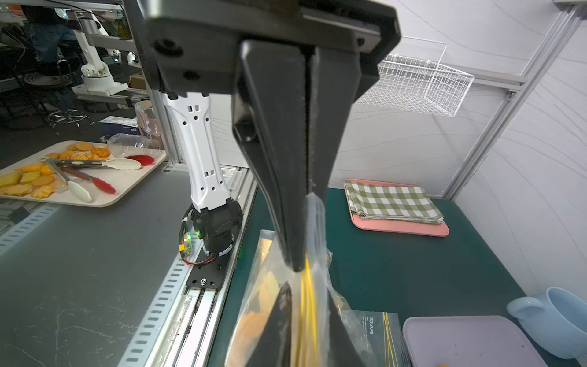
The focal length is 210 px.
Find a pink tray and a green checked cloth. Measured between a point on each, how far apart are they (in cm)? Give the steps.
Pink tray: pixel (370, 224), depth ≈ 63.1 cm
Green checked cloth: pixel (400, 203), depth ≈ 73.1 cm
Gap in the image plane ≈ 15.0 cm
Depth gap = 73.1 − 63.1 = 10.0 cm
Total distance = √(gap in the image plane² + depth gap²) = √(15.0² + 10.0²) = 18.0 cm
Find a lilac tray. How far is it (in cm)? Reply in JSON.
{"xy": [461, 340], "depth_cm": 42.5}
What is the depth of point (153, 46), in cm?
6.5
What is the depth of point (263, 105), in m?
0.070
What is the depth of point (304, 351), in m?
0.068
